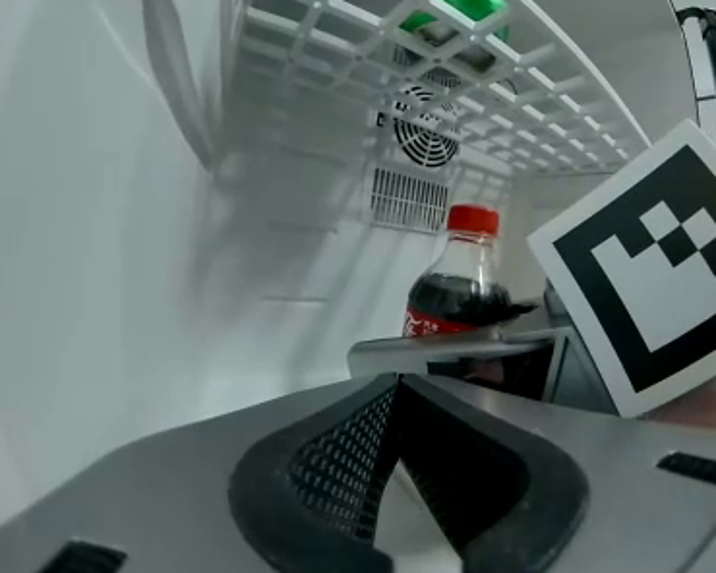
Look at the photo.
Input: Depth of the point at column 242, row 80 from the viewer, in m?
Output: Approx. 0.181m.
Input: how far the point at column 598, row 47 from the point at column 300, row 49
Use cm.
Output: Approx. 33.1cm.
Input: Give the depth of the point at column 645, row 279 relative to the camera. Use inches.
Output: Approx. 2.3in.
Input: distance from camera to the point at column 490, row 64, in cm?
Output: Approx. 12.5cm.
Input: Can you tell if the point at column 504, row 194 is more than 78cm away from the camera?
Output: No.
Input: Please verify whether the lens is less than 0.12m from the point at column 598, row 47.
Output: No.
